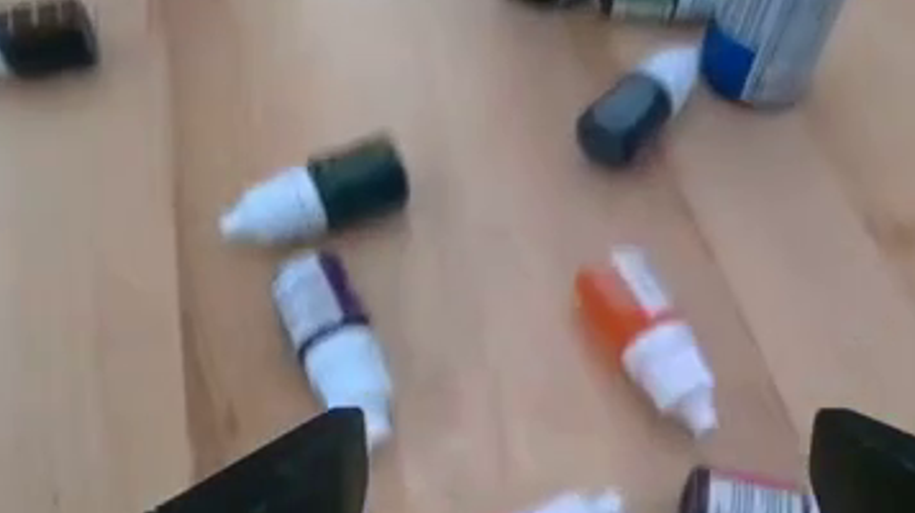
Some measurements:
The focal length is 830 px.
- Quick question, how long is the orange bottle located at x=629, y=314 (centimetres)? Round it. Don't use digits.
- five centimetres
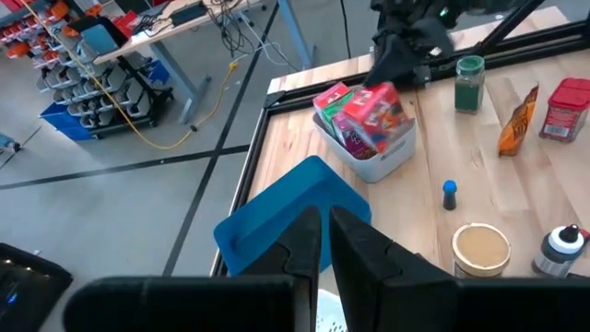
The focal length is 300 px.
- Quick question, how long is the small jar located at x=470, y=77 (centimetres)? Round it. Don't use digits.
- eleven centimetres
